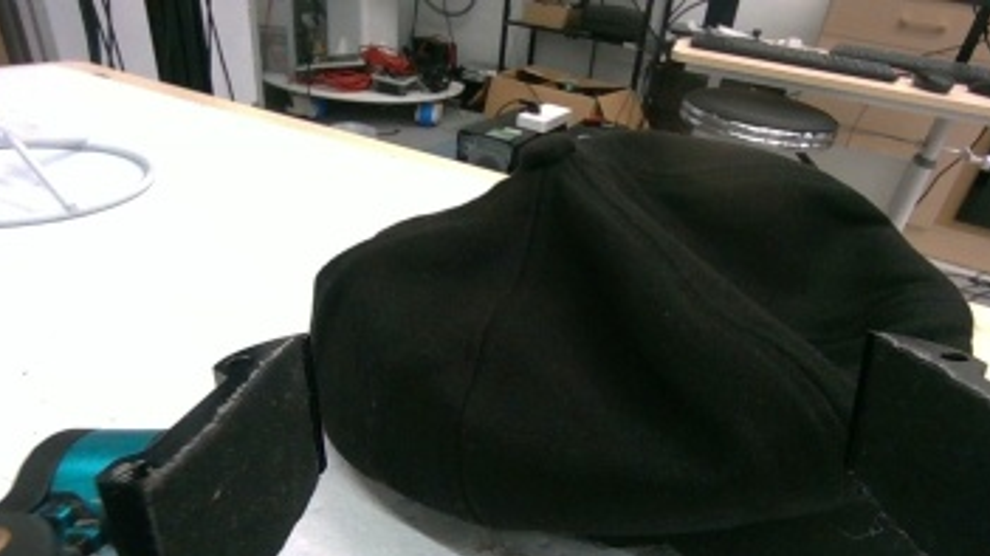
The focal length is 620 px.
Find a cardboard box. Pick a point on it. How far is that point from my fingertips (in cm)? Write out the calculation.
Where the fingertips would meet: at (567, 374), depth ≈ 11.2 cm
Cardboard box: at (599, 103), depth ≈ 246.2 cm
Ahead = object depth - fingertip depth = 246.2 - 11.2 = 235.0 cm
Right of the fingertips ≈ 31.5 cm
Down from the fingertips ≈ -95.1 cm
Distance = sqrt(ahead^2 + right^2 + down^2) = sqrt(235.0^2 + 31.5^2 + (-95.1)^2) = 255.5 cm
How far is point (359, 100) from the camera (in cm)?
264.7
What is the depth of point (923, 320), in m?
0.196
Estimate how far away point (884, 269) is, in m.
0.231
